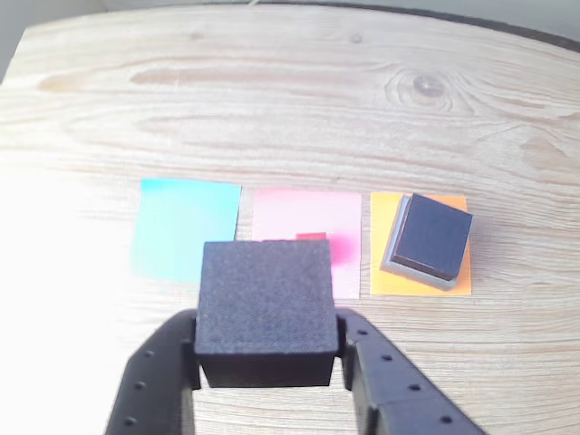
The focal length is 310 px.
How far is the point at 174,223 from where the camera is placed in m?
0.355

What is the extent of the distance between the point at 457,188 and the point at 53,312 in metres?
0.465

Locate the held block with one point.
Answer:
[310, 236]

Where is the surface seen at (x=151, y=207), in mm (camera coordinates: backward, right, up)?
(-357, -154, 16)

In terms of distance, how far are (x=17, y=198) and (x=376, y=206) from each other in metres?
0.404

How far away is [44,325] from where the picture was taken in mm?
327

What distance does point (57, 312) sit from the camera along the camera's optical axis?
33.0cm

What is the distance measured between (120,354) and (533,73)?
595 mm

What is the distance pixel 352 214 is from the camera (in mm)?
353

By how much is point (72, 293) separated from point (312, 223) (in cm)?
26.7

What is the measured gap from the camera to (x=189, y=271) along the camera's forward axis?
0.345 m

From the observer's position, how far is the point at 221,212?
359 millimetres

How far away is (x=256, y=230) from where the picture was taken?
0.344 m

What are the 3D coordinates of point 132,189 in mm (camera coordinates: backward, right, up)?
(-360, -177, 37)

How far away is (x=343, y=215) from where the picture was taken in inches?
13.89
